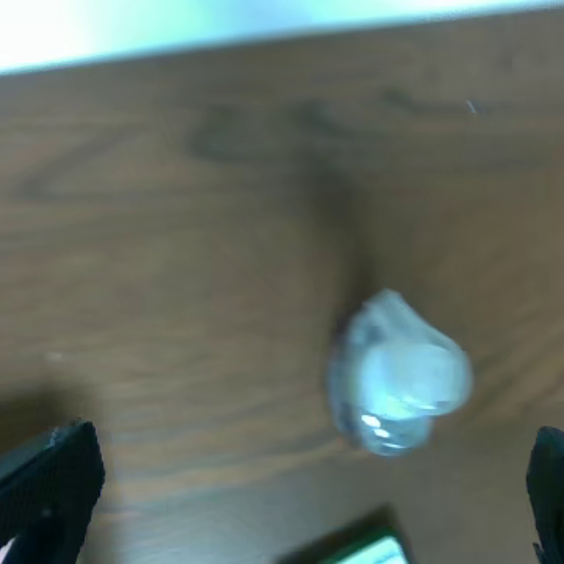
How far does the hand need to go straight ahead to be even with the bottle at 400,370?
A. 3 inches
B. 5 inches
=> B
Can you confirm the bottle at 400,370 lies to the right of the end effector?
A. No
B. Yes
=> B
